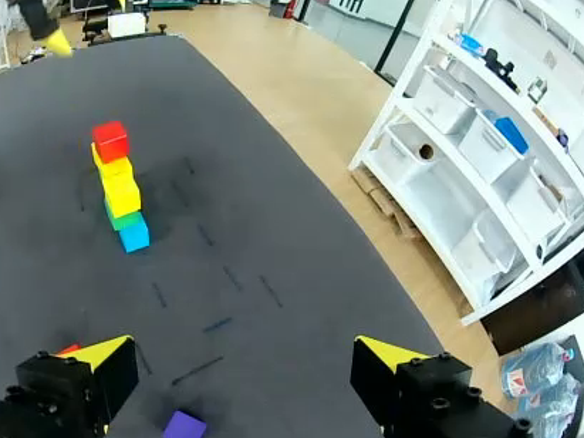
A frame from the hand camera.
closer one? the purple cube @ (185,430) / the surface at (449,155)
The purple cube @ (185,430).

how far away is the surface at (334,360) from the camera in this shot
0.3 meters.

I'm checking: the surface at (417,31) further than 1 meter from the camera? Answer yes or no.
Yes.

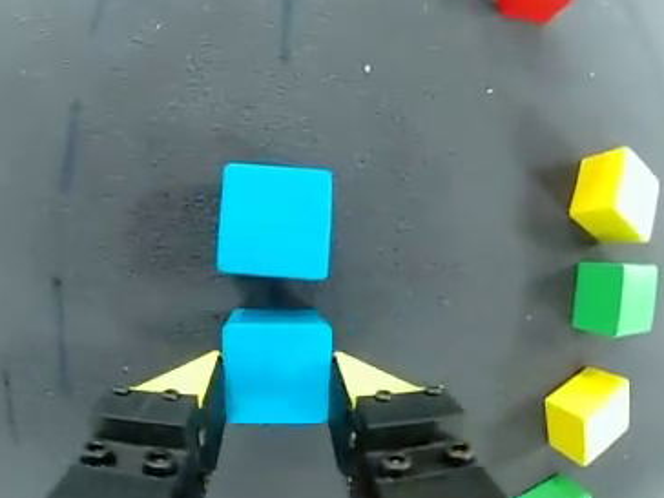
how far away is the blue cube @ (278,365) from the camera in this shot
0.1 meters.

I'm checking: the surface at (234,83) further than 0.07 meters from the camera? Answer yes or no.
Yes.

